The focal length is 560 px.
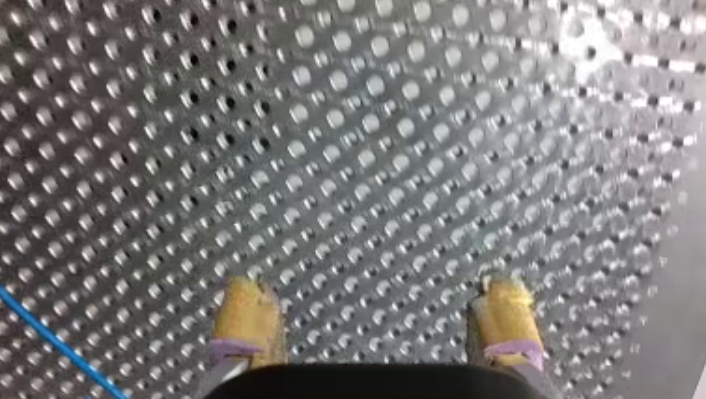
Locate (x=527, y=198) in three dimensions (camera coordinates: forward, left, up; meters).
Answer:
(0.323, -0.101, 0.001)

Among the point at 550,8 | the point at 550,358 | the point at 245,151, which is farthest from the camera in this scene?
the point at 550,358

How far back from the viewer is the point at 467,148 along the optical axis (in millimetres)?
316

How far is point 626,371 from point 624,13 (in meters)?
0.22

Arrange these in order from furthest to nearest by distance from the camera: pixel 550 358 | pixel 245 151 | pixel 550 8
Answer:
1. pixel 550 358
2. pixel 245 151
3. pixel 550 8

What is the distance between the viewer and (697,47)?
293mm

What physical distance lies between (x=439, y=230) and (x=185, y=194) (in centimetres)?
15.1

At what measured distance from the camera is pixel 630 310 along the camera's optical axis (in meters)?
0.34

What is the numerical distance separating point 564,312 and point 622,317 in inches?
1.41

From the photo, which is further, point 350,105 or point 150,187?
point 150,187

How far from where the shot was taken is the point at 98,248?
1.132 feet

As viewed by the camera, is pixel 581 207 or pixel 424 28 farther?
pixel 581 207

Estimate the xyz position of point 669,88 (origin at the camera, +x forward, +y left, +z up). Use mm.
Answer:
(300, -170, 60)

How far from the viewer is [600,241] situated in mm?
329

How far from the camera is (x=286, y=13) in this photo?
0.980 feet

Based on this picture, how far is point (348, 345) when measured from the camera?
1.178ft

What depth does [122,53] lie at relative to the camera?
0.31m

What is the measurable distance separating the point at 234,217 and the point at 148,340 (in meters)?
0.10

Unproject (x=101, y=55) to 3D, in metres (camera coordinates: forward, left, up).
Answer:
(0.310, 0.134, 0.077)

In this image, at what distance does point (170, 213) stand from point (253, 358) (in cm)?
23.9

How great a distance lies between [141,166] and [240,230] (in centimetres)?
6.6

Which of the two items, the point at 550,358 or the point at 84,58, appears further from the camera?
the point at 550,358

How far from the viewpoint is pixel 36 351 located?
1.215ft
